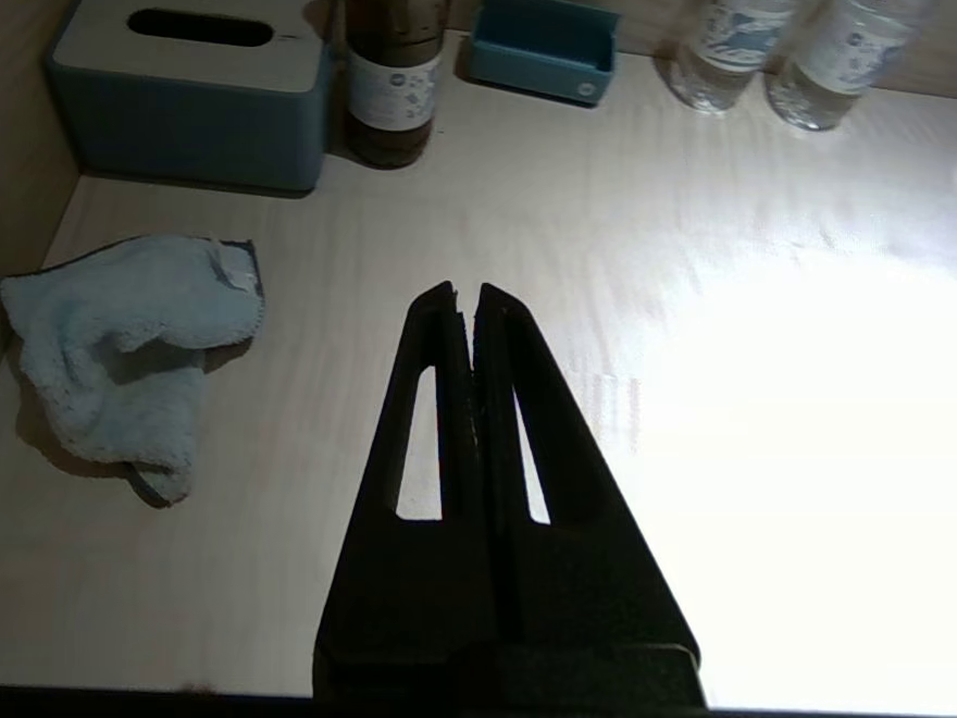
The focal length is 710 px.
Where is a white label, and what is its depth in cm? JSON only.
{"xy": [393, 90], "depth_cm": 44.8}
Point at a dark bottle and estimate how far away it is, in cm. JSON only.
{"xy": [407, 28], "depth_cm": 41.2}
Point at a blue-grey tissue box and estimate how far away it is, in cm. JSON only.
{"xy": [189, 58], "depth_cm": 41.5}
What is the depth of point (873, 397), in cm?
45.7
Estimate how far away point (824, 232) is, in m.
0.527
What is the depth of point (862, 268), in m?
0.514
